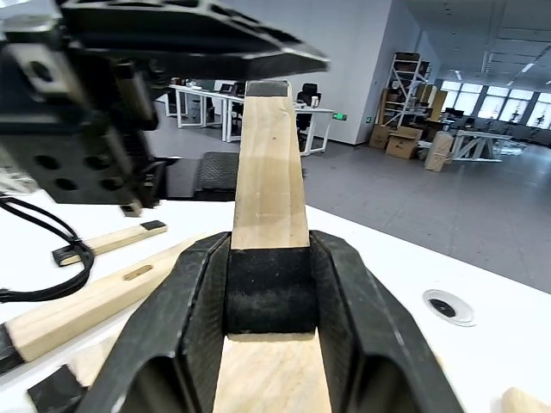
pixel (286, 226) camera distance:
0.10 meters.
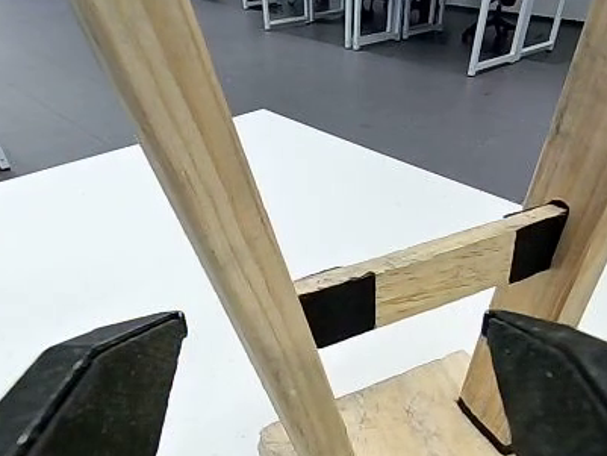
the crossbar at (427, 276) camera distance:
0.15 meters.
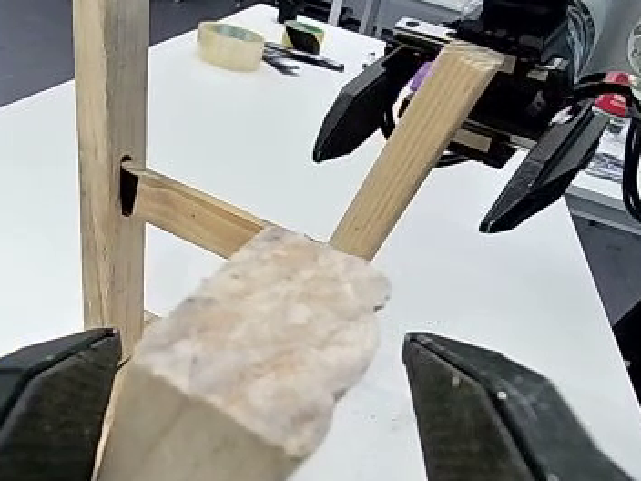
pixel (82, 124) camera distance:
0.20 meters.
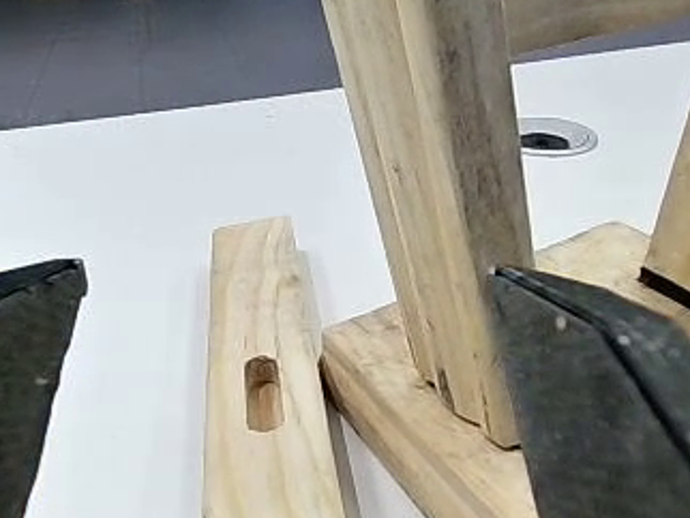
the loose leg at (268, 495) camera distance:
0.16 meters.
